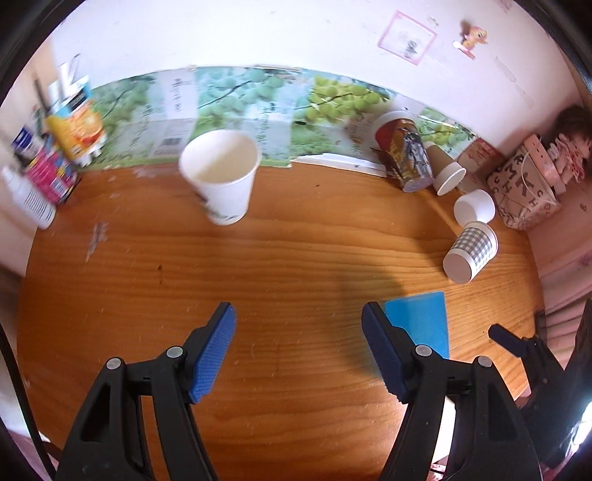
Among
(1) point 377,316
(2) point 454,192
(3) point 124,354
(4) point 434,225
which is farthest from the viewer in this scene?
(2) point 454,192

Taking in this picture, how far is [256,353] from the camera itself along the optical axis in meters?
0.202

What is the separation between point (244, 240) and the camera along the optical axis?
0.245 m

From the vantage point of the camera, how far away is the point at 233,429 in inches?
6.45

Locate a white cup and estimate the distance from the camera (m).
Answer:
(222, 174), 0.209 m

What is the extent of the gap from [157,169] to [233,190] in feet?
0.553

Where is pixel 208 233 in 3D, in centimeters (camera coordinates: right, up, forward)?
(-9.9, 1.5, 24.0)

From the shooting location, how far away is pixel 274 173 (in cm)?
28.9

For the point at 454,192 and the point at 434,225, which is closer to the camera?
the point at 434,225

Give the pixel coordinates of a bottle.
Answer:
[30,200]

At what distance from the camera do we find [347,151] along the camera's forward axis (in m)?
0.333

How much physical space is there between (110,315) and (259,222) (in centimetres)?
20.8

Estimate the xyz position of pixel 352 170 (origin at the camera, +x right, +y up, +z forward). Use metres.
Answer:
(0.084, 0.115, 0.320)

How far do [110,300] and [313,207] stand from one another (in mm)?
271

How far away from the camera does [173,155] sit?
27.3 centimetres

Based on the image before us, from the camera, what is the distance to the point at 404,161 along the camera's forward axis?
11.39 inches

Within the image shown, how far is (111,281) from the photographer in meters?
0.193

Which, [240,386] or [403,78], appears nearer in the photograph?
[240,386]

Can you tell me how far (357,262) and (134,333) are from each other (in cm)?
26.3

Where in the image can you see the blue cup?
[422, 322]
